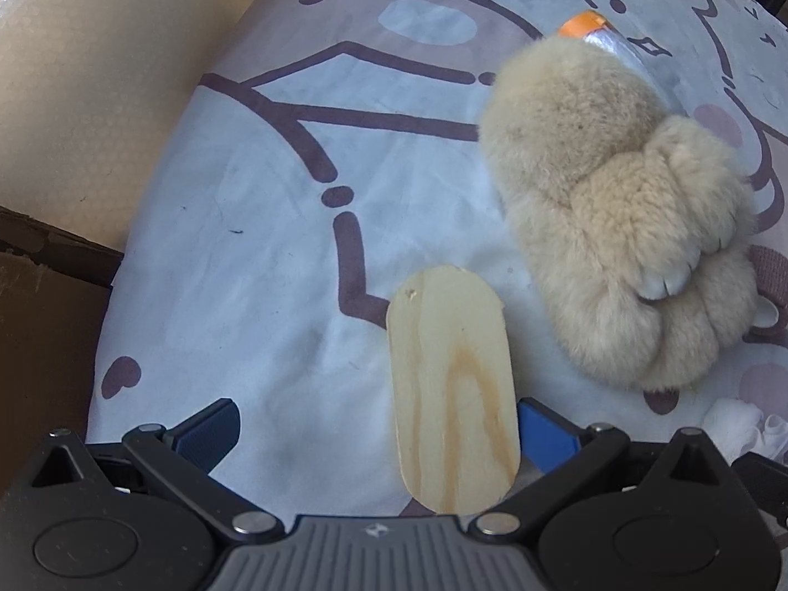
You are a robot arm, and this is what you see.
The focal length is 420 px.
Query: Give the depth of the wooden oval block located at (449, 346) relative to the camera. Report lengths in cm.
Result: 13.9cm.
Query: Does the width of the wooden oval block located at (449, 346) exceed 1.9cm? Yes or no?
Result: Yes.
